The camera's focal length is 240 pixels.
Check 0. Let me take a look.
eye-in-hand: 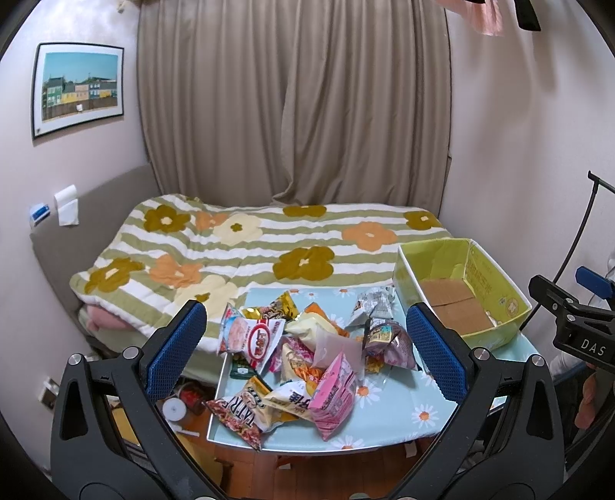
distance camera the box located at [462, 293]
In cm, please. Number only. 55.7
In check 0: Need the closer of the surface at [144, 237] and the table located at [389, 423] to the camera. table located at [389, 423]
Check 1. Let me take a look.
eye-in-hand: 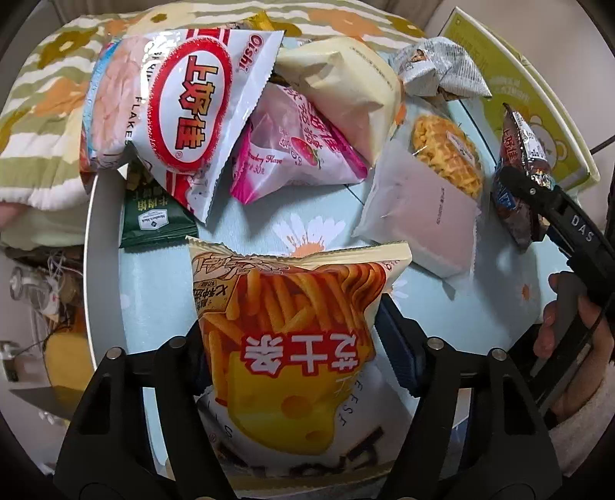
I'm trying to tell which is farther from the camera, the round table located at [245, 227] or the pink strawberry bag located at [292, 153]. round table
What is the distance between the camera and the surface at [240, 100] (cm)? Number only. 10.6
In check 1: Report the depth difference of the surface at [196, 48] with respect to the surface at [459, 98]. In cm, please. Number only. -11.0
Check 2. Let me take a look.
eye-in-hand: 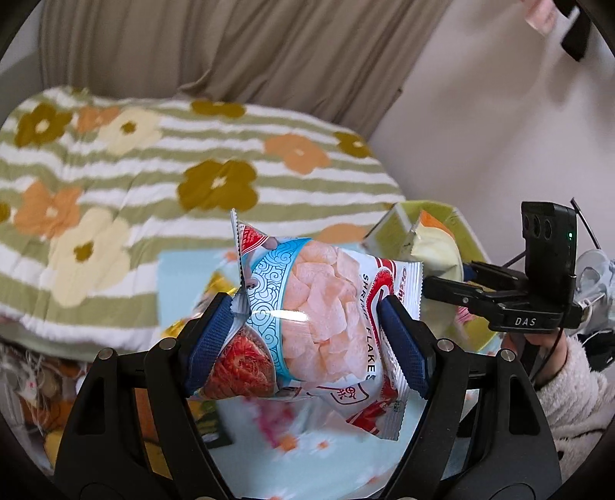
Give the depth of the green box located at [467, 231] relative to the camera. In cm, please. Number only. 49.3
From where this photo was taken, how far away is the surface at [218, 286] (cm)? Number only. 28.1
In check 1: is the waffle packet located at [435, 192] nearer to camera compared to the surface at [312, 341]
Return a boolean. False
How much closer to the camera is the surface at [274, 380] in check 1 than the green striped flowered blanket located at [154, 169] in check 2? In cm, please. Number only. 54.9
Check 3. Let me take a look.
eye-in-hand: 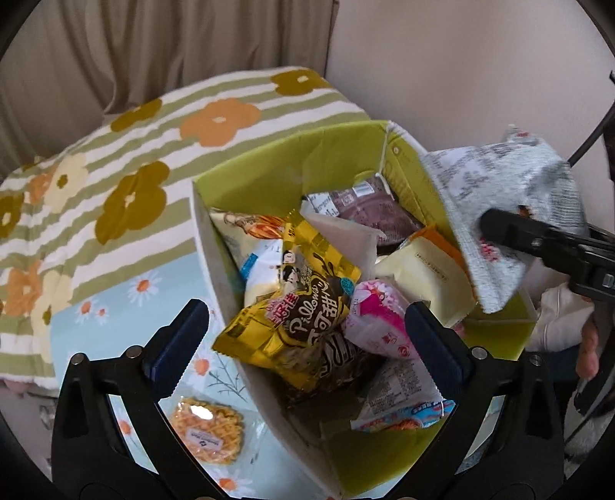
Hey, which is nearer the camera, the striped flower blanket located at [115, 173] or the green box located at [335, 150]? green box
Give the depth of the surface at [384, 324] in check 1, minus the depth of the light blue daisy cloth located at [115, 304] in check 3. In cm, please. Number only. -16.1
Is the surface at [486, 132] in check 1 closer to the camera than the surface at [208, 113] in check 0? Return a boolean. True
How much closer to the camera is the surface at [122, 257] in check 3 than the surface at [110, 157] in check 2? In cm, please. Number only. 10.7
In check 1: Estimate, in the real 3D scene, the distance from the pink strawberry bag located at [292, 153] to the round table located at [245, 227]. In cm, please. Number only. 5.7
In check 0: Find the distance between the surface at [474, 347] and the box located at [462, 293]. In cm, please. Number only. 26.0
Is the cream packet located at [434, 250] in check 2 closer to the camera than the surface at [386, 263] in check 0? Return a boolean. True
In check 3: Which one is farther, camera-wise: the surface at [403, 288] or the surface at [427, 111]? surface at [427, 111]
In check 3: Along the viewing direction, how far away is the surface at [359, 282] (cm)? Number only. 22.0
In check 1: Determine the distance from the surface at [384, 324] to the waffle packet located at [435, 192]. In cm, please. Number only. 9.5
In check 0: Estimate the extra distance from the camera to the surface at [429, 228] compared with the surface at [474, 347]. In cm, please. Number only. 92.0
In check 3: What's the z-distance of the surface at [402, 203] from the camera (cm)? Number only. 30.2
